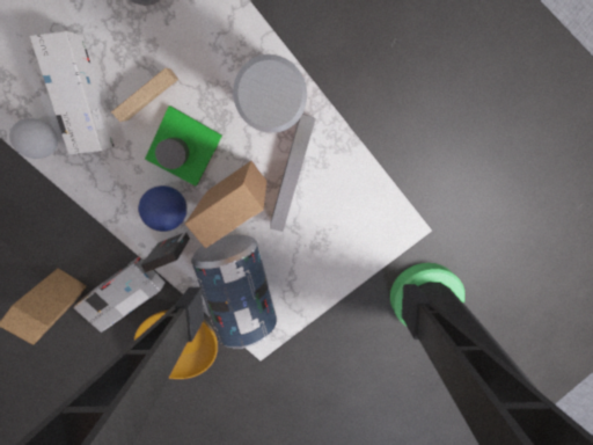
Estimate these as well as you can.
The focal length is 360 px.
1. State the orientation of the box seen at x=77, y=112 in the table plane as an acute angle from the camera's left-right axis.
84°
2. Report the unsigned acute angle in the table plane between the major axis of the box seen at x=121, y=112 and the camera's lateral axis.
35°
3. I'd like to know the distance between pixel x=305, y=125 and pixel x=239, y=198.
11.9 centimeters
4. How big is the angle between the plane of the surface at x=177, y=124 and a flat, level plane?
0°
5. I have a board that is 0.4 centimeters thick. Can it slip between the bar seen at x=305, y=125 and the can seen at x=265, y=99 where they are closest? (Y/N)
Y
